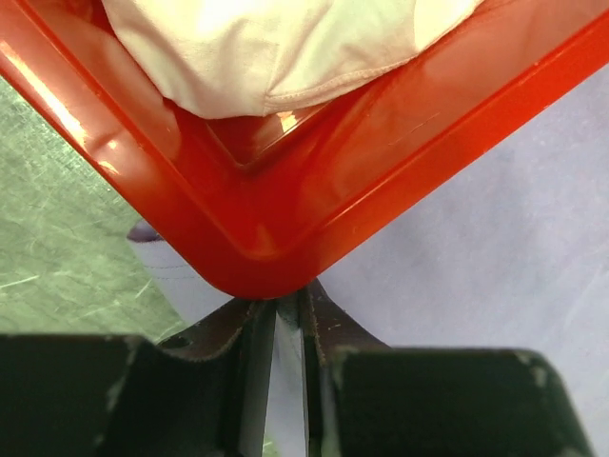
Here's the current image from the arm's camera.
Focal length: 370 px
Q: Quick one: the spot at pixel column 82, row 206 or the spot at pixel column 333, row 294, which is farther out from the camera?
A: the spot at pixel column 333, row 294
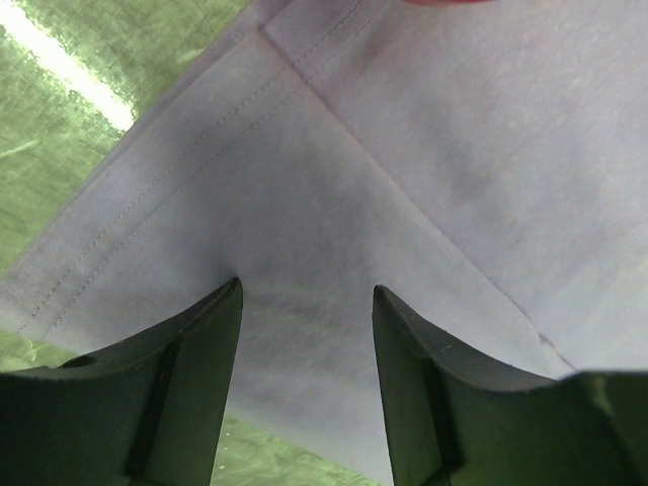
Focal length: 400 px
Q: Quick one: the spot at pixel column 125, row 449 or the spot at pixel column 256, row 88, which is farther out from the camera?
A: the spot at pixel column 256, row 88
